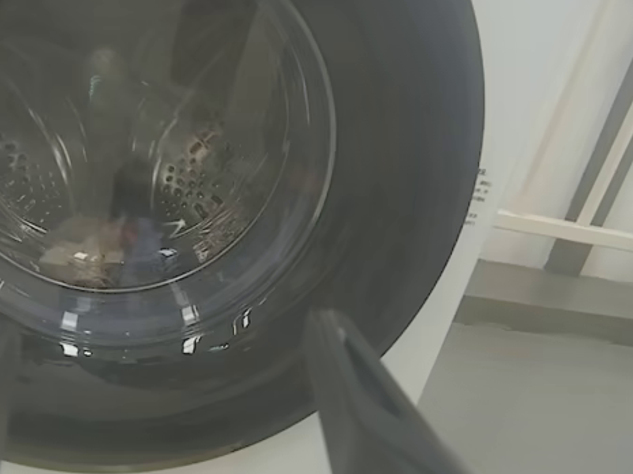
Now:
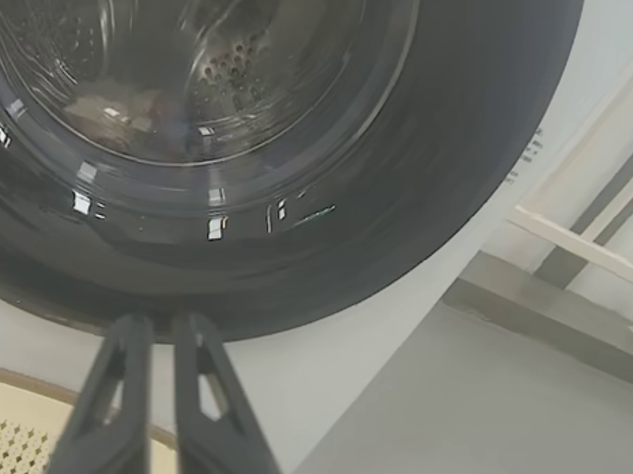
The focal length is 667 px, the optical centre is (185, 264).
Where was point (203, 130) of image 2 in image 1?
[166, 250]
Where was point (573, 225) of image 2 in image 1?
[566, 214]
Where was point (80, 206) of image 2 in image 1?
[69, 351]
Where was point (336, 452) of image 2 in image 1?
out of view
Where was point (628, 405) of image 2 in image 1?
out of view
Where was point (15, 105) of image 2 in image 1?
out of view
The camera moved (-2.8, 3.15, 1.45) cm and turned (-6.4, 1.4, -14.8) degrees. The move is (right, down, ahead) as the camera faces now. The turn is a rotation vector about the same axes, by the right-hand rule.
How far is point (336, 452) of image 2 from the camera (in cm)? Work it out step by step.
Match in image 1: out of view, so can't triangulate
Depth ~ 93.4 cm
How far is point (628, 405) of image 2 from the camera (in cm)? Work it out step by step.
Match in image 1: out of view, so can't triangulate
Depth ~ 159.6 cm
